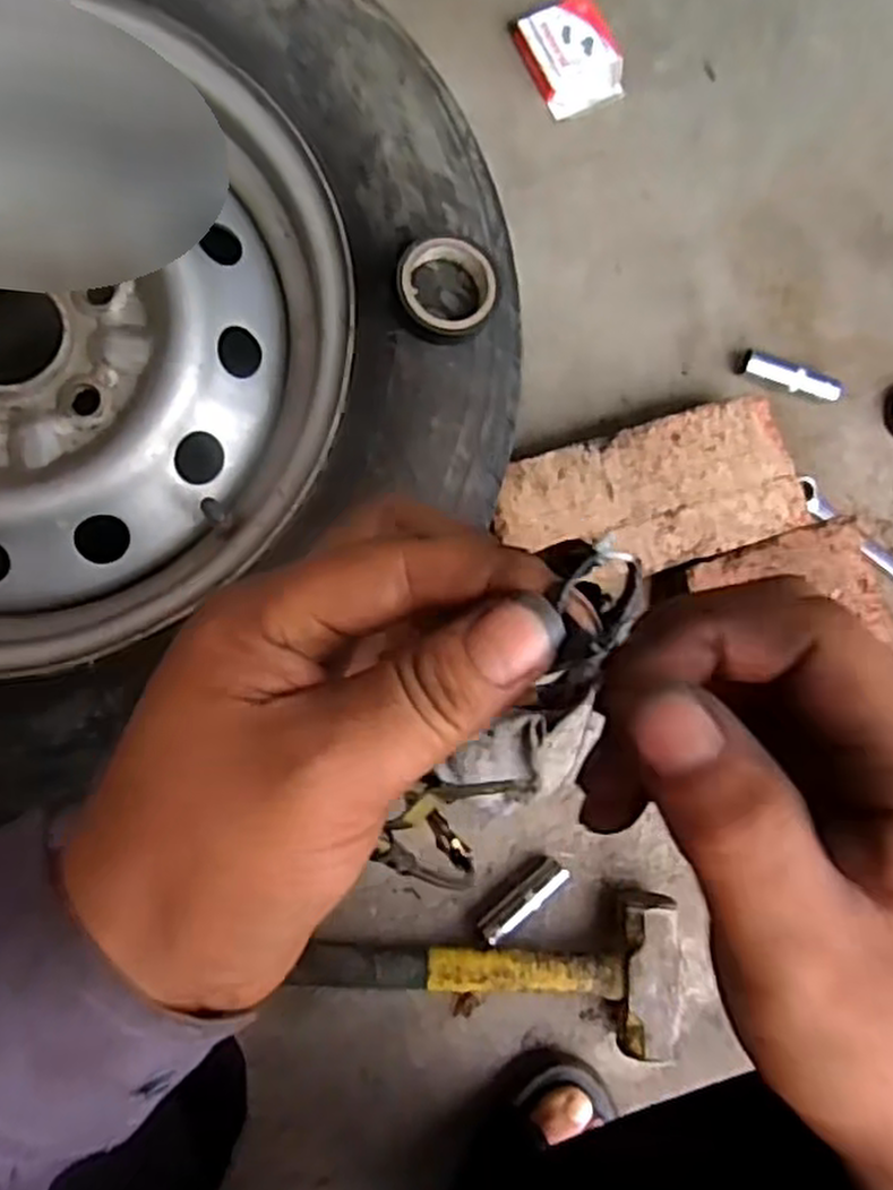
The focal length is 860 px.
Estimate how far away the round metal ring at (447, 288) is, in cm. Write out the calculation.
Edge pixels: (447, 236), (447, 340)
Actual size ≈ 5.8 cm
Size in pixels = 340 − 236 = 104 px
Depth = focal length × actual size ÷ size in pixels = 860 × 5.8 ÷ 104 = 48.0 cm
